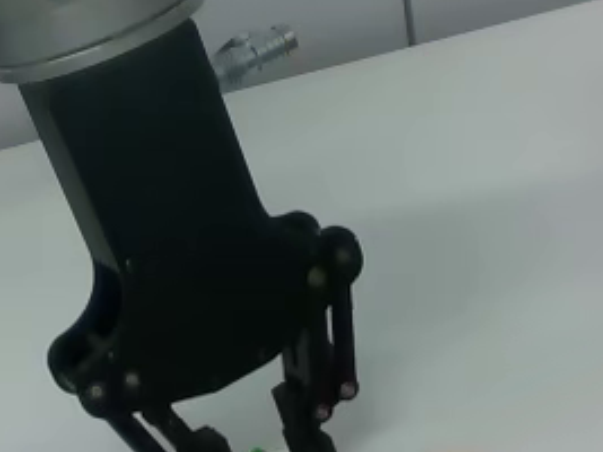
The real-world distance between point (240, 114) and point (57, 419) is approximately 0.221 meters.
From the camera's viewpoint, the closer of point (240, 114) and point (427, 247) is point (427, 247).
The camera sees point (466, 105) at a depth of 0.612 meters.
